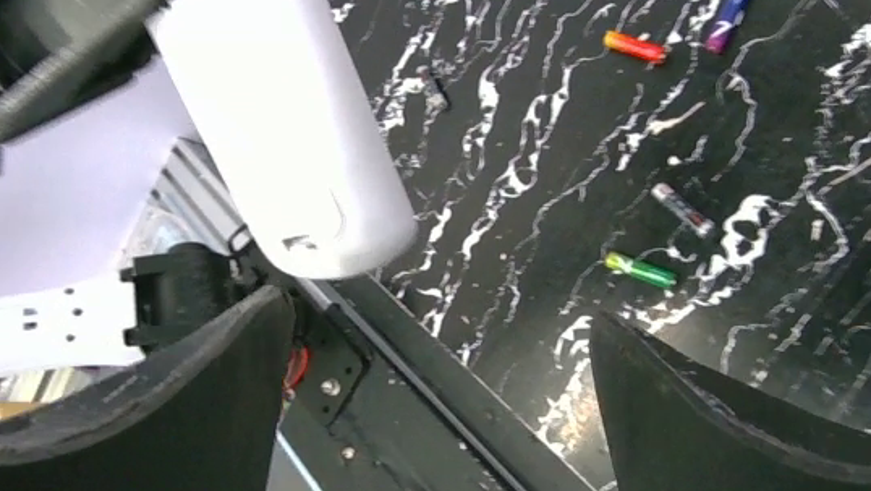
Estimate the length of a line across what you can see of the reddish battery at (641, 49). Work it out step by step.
True size ≈ 4.5 cm
Edge pixels: (604, 37), (666, 57)
Size in pixels = √((666 − 604)² + (57 − 37)²) = 65 px
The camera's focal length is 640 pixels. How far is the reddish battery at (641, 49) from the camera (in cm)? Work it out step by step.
Depth = focal length × true size ÷ size in pixels = 640 × 4.5 ÷ 65 = 44.3 cm
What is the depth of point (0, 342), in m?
0.415
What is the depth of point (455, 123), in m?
0.504
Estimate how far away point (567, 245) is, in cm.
42.9
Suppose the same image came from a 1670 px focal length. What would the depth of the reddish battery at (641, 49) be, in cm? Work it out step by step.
Depth = focal length × true size ÷ size in pixels = 1670 × 4.5 ÷ 65 = 115.6 cm
